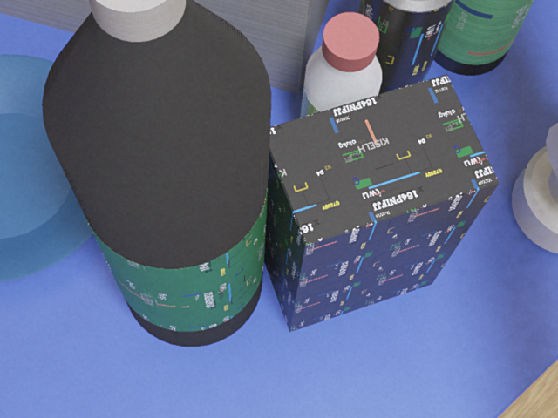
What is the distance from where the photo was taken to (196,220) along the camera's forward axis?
1.123ft

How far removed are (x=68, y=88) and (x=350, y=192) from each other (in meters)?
0.146

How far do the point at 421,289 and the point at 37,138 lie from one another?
271mm

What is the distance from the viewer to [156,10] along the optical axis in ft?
0.851

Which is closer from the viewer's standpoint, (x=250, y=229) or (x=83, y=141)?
(x=83, y=141)

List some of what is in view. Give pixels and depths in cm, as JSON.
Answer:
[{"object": "box", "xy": [370, 199], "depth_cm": 39.8}]

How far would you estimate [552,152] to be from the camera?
0.501 m

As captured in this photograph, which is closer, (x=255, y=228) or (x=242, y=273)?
(x=255, y=228)

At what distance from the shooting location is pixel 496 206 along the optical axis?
22.68 inches

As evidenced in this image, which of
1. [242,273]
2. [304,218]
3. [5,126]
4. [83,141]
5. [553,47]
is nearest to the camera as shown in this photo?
[83,141]

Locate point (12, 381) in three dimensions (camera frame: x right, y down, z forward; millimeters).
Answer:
(-160, 104, 523)

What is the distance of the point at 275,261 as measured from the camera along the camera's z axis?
0.505 metres

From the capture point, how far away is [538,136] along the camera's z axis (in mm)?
597

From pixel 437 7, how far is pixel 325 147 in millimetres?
126

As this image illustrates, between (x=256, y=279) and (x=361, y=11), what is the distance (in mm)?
170

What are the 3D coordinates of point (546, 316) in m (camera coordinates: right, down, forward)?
(0.168, 0.068, 0.549)

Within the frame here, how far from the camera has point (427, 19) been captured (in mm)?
485

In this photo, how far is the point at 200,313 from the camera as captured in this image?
46.4 centimetres
